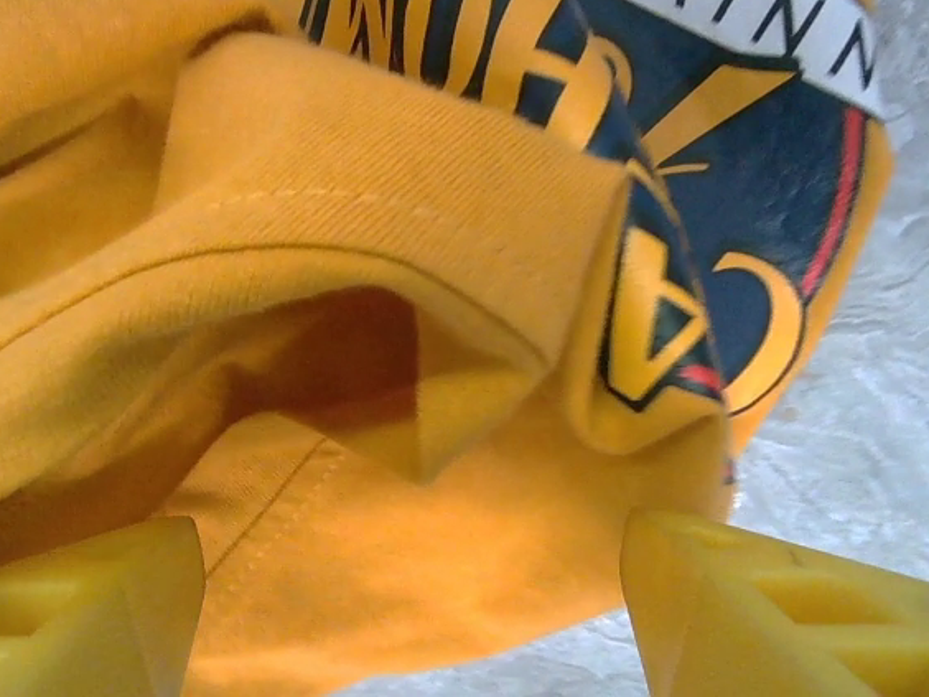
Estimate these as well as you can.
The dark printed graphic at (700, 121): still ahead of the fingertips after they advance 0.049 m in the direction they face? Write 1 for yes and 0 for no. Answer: 1
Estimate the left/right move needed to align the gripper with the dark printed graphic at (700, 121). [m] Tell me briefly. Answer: 0.065 m right or so.
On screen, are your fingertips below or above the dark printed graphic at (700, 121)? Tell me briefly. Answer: The fingertips appear below the dark printed graphic at (700, 121) in the camera image.
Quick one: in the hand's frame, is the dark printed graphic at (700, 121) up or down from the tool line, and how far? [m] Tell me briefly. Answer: 0.048 m up in the wrist view.
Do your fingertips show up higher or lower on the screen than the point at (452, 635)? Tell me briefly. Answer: The fingertips are higher in the camera image.
